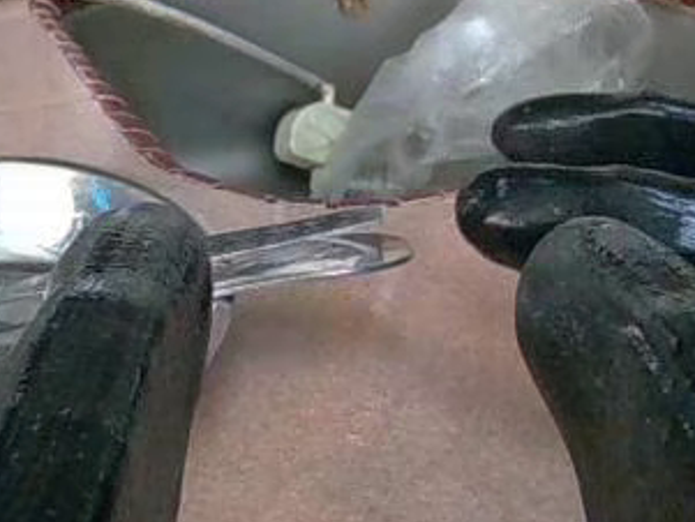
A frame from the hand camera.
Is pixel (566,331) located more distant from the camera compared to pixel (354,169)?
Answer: no
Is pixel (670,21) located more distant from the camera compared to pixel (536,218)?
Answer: yes
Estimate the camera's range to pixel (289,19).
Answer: 24.6 in
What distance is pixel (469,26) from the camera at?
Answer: 24.8 in
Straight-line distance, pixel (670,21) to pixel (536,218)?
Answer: 18.6 in
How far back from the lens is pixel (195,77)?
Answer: 23.7 in
